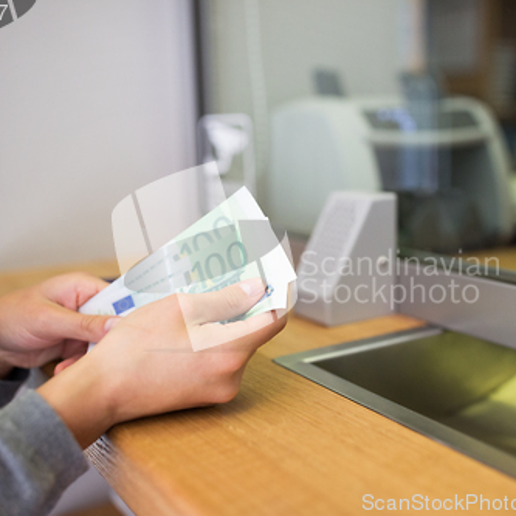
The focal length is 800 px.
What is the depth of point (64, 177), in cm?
90.8
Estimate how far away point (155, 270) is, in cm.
50.2
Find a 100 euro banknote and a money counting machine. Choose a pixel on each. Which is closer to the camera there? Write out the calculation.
100 euro banknote: pixel (208, 262), depth ≈ 50.0 cm
Money counting machine: pixel (395, 161), depth ≈ 102.2 cm
Compare the depths: 50.0 < 102.2
Closer to the camera: 100 euro banknote
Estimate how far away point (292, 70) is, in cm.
107.6
